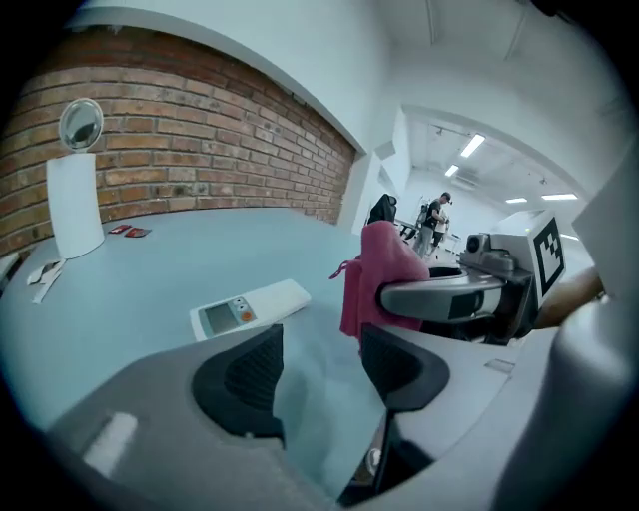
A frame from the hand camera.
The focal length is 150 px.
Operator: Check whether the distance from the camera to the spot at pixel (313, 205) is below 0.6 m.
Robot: No.
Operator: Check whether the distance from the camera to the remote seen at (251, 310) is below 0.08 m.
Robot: No.
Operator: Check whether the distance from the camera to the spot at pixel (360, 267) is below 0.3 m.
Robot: Yes.
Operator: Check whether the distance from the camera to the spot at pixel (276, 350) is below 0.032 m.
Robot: No.
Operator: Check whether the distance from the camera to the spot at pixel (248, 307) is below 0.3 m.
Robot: Yes.
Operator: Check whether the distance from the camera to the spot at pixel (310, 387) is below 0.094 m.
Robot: No.
